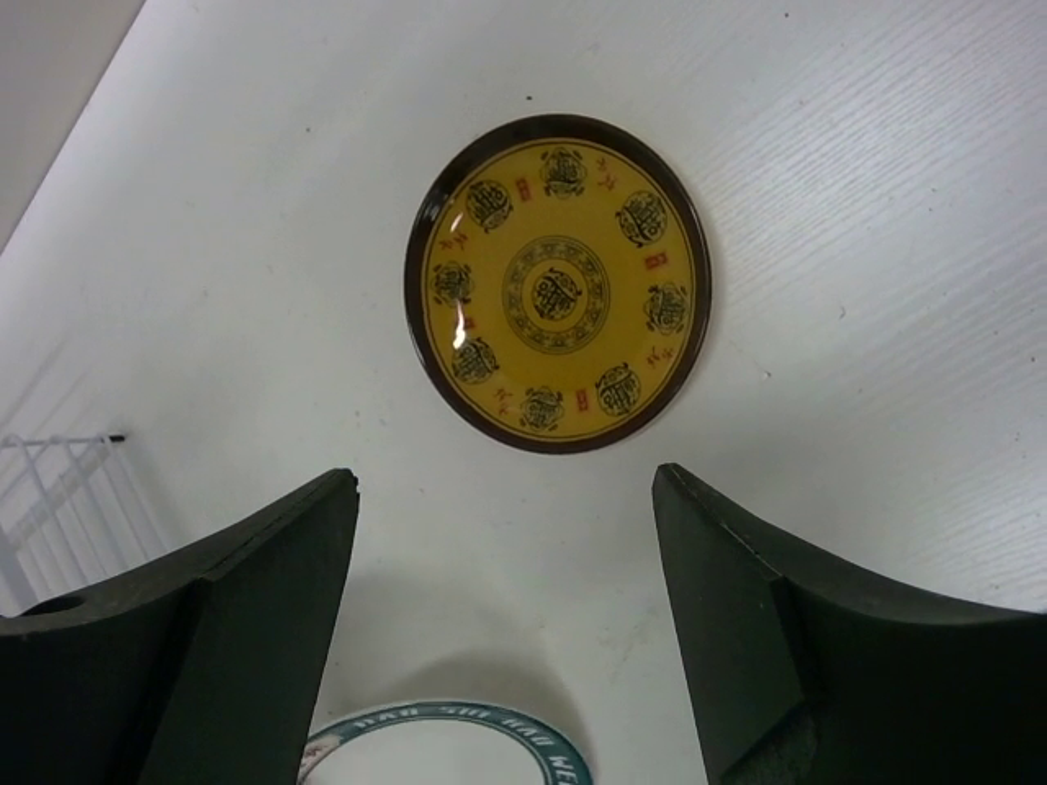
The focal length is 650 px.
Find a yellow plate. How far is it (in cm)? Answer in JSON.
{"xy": [558, 278], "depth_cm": 29.8}
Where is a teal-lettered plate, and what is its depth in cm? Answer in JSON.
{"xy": [460, 743], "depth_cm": 37.7}
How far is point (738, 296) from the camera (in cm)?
27.0
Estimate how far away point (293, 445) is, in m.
0.40
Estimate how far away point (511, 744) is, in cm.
35.9
